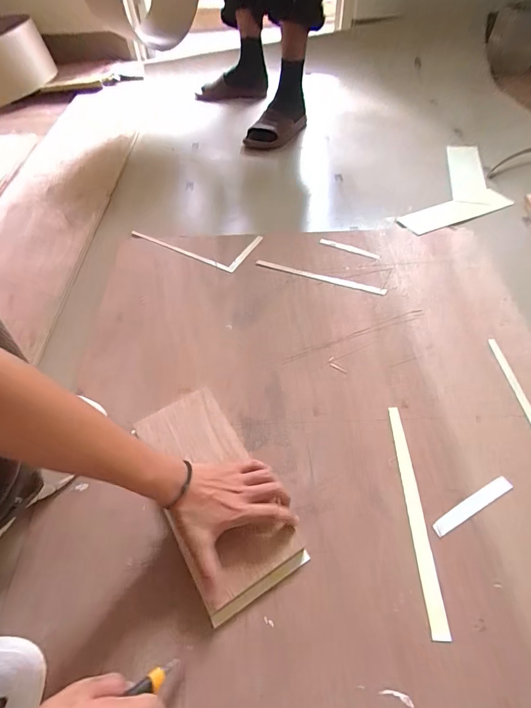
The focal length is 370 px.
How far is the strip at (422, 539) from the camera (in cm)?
46.6
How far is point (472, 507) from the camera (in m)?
0.460
